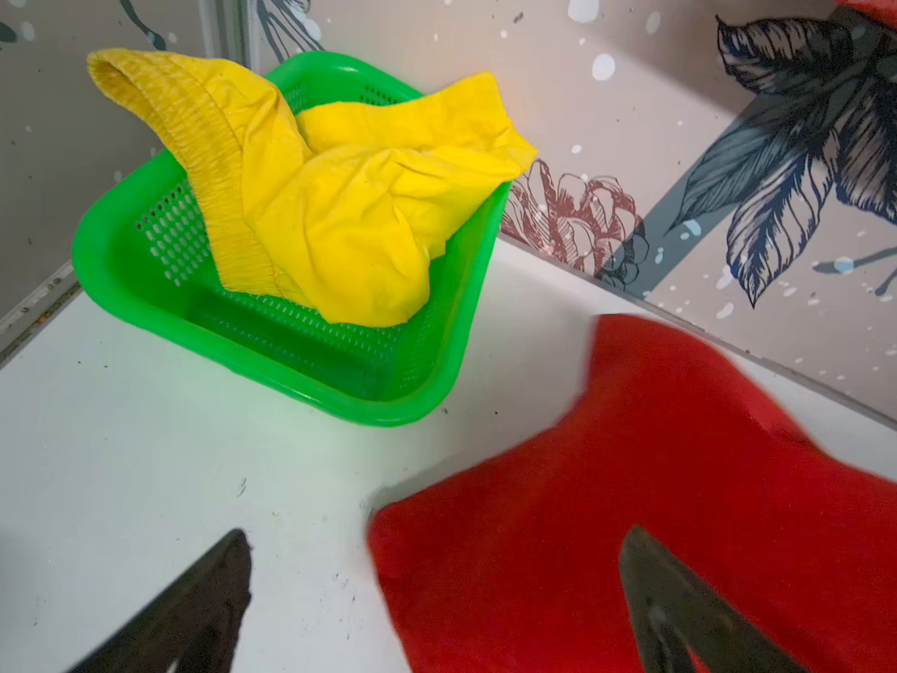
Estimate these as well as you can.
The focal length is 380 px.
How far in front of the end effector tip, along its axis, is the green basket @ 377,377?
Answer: 9.3 inches
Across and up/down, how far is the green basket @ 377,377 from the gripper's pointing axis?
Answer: Left by 1.9 inches and down by 4.3 inches
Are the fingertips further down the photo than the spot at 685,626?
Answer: No
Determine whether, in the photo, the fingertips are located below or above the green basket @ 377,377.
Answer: Below
